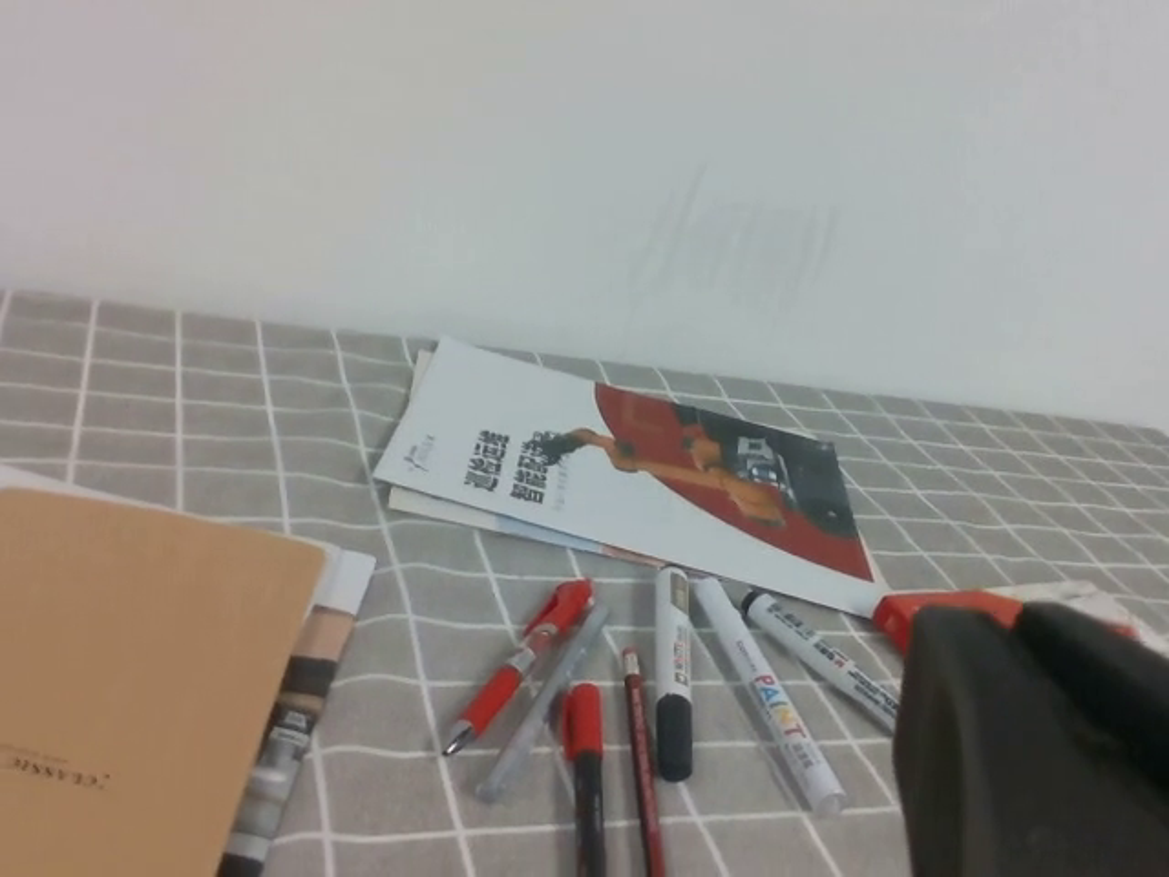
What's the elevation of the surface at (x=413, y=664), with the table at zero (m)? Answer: approximately 0.000 m
